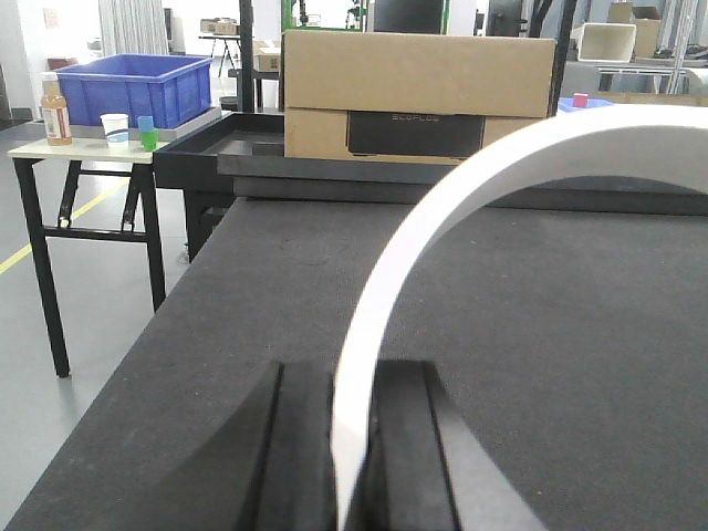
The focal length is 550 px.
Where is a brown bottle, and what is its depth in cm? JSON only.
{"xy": [55, 110], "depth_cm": 152.4}
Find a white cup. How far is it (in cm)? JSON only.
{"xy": [115, 128], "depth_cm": 152.0}
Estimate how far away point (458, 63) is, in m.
0.932
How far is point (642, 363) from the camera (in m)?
0.562
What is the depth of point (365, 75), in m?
0.945
